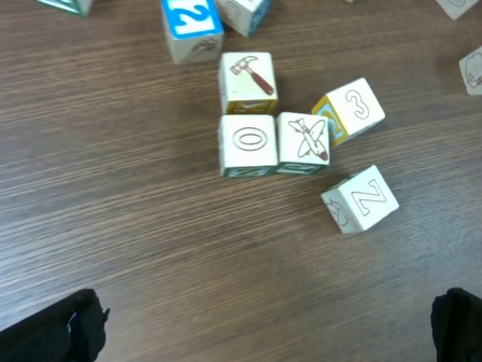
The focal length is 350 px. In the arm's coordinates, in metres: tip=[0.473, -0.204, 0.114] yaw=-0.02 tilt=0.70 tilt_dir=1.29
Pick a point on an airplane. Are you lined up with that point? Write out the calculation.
Airplane: at (311, 145)
Where the gripper would land if lowered vertically: (227, 282)
Offset right in the picture ≈ 0.044 m
Offset up in the picture ≈ 0.080 m
Picture right, in the arm's axes = (cos(yaw), sin(yaw)) = (cos(-0.02), sin(-0.02)) = (1.000, -0.020)
Picture up, in the arm's axes = (-sin(yaw), cos(yaw)) = (0.020, 1.000)
Move = offset right * picture right + offset up * picture up = 0.044 * (1.000, -0.020) + 0.080 * (0.020, 1.000) = (0.046, 0.079) m
New position = tip + move = (0.473, -0.204) + (0.046, 0.079) = (0.519, -0.125) m
Distance to move = sqrt(0.046^2 + 0.079^2) = 0.091 m
Lined up (within 0.02 m)? 0.091 >= 0.02, so no
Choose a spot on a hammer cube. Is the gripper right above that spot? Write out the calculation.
Hammer cube: at (246, 69)
Where the gripper would land if lowered vertically: (227, 282)
Offset right in the picture ≈ 0.005 m
Offset up in the picture ≈ 0.123 m
Picture right, in the arm's axes = (cos(yaw), sin(yaw)) = (cos(-0.02), sin(-0.02)) = (1.000, -0.020)
Picture up, in the arm's axes = (-sin(yaw), cos(yaw)) = (0.020, 1.000)
Move = offset right * picture right + offset up * picture up = 0.005 * (1.000, -0.020) + 0.123 * (0.020, 1.000) = (0.007, 0.123) m
New position = tip + move = (0.473, -0.204) + (0.007, 0.123) = (0.480, -0.081) m
Distance to move = sqrt(0.007^2 + 0.123^2) = 0.123 m
Lined up (within 0.02 m)? 0.123 >= 0.02, so no
